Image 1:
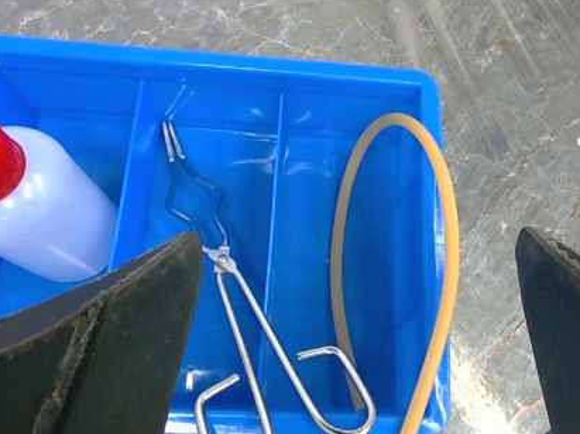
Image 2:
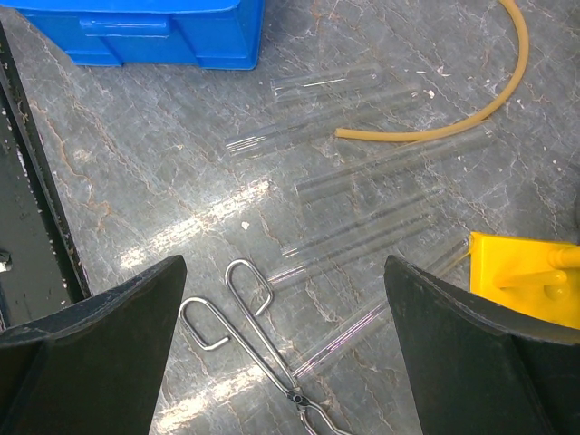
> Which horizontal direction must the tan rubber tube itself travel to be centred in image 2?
left
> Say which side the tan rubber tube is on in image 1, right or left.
right
